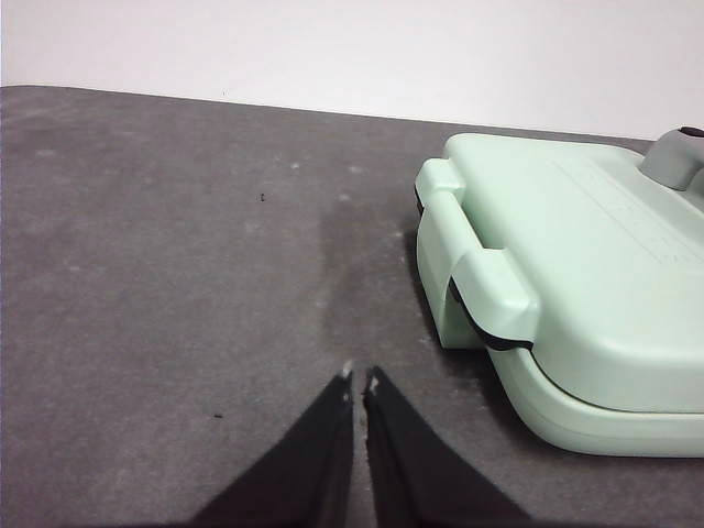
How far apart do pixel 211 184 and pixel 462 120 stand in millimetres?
412

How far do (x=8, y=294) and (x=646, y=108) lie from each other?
81.0 cm

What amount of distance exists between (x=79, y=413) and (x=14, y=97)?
21.12 inches

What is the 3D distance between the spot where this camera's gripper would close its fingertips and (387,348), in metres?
0.18

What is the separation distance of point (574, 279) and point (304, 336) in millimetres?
156

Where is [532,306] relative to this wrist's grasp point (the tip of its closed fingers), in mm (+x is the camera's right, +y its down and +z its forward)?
(79, -10, 110)

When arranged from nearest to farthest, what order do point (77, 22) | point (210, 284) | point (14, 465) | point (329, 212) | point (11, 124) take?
point (14, 465), point (210, 284), point (329, 212), point (11, 124), point (77, 22)

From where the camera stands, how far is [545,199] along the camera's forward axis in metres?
0.31

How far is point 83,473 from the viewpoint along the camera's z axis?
0.707 feet

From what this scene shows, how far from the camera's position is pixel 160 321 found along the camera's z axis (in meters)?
0.30

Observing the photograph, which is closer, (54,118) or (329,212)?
(329,212)

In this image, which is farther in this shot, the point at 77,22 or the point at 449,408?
the point at 77,22

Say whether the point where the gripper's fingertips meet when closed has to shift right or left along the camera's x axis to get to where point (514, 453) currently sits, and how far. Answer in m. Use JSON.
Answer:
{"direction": "right", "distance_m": 0.075}

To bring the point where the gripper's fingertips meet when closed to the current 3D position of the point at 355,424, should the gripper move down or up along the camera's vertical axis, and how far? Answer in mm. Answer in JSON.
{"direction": "down", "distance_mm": 52}

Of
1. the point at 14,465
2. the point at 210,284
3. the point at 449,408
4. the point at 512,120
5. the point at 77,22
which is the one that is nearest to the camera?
the point at 14,465

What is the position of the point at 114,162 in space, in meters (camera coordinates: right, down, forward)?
(-0.234, -0.098, 0.479)

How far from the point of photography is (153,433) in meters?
0.24

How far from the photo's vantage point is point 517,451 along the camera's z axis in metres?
0.25

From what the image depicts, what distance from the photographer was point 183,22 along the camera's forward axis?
62.5 centimetres

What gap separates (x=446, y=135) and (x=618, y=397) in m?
0.50

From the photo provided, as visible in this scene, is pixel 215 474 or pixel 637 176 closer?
pixel 215 474

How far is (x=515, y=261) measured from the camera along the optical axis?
26.1 centimetres

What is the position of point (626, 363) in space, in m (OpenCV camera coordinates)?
(0.108, 0.040, 0.204)

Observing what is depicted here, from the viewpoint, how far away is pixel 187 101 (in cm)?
66.2

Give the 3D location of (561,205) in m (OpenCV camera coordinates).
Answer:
(0.122, -0.036, 0.304)

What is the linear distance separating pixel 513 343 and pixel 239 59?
565 millimetres

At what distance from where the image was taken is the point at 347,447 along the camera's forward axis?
0.10m
